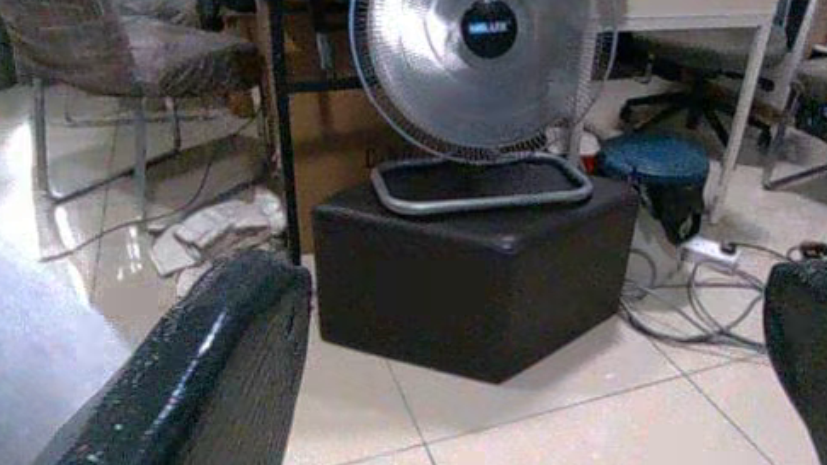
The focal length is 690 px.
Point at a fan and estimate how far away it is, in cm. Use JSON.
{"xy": [482, 24], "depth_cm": 108.8}
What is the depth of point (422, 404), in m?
1.179
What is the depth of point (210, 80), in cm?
163.2
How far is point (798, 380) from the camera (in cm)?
9.6
